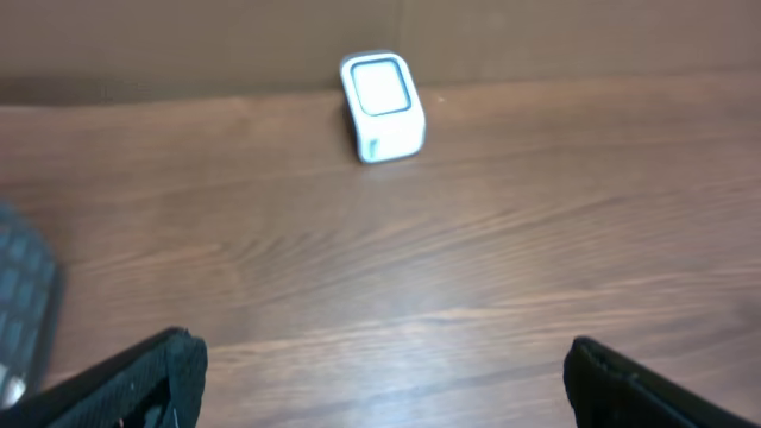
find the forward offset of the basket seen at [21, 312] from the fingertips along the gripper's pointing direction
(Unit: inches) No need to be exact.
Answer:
Roughly 7 in.
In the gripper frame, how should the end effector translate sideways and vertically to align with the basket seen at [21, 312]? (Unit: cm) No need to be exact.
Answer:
Left by 30 cm, then down by 14 cm.
